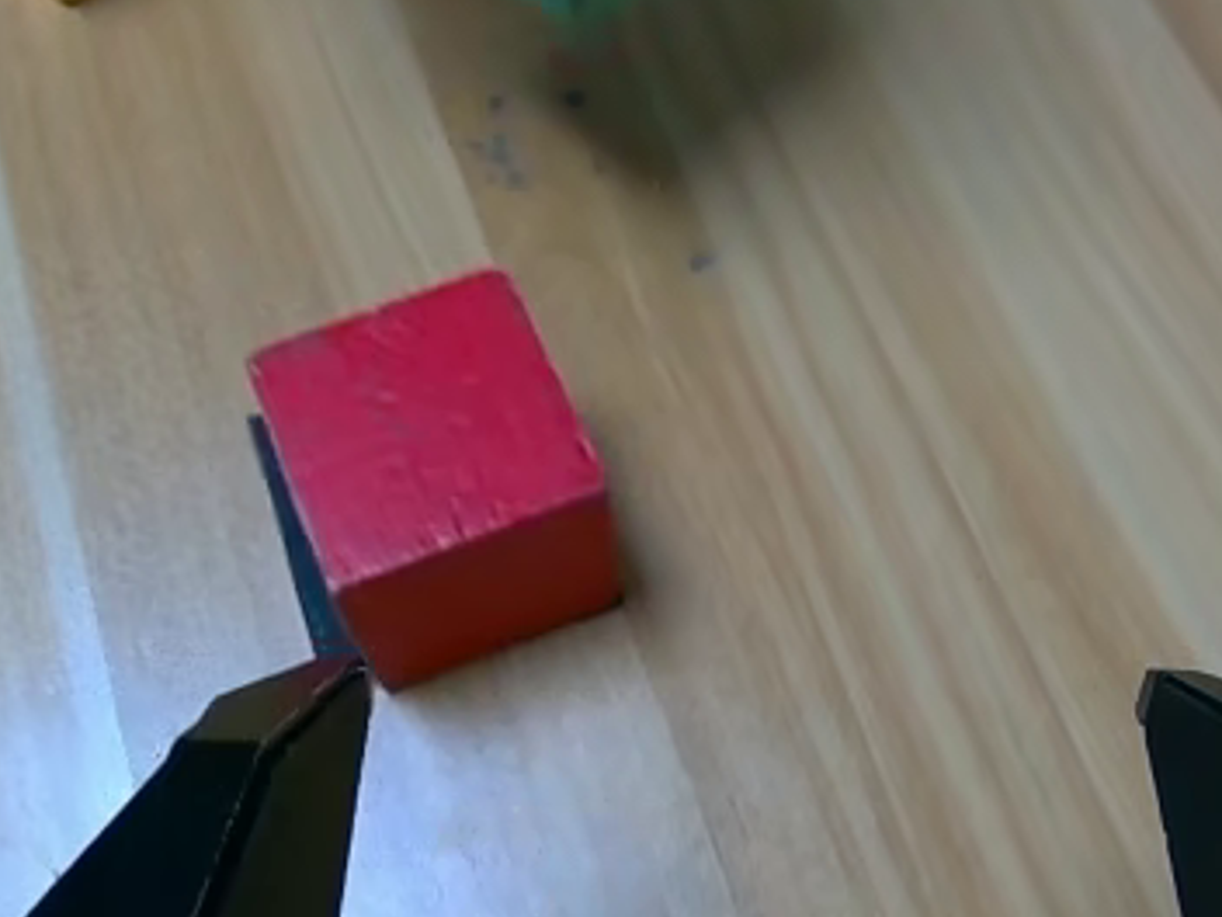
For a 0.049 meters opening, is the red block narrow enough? yes
